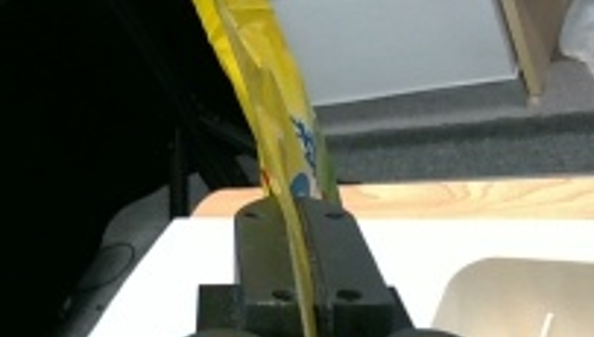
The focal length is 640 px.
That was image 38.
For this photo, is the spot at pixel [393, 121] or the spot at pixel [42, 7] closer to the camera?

the spot at pixel [42, 7]

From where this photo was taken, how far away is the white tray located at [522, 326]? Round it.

roughly 0.3 meters

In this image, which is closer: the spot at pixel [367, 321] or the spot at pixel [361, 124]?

the spot at pixel [367, 321]

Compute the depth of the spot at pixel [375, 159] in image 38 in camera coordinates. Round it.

roughly 1.6 meters

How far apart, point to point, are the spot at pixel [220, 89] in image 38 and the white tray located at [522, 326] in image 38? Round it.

roughly 1.3 meters

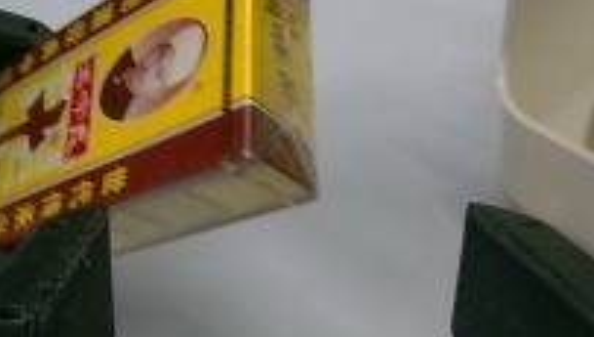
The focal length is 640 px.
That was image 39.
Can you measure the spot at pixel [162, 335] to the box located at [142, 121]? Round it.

roughly 0.1 meters

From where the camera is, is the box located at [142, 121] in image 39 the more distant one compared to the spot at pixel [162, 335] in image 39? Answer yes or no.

no

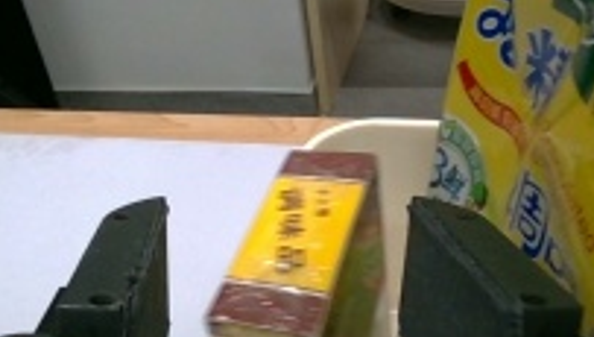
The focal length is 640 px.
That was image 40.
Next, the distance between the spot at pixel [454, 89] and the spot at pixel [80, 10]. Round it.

roughly 1.5 meters

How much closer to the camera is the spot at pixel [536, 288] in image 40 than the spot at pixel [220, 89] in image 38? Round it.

1.5 meters

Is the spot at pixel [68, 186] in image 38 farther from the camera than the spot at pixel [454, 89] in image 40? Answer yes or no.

yes

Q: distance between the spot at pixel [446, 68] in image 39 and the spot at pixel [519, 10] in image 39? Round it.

roughly 0.1 meters

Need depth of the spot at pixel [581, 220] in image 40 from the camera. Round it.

roughly 0.1 meters

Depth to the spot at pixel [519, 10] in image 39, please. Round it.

roughly 0.2 meters

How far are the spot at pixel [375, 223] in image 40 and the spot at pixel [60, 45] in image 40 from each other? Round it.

roughly 1.6 meters

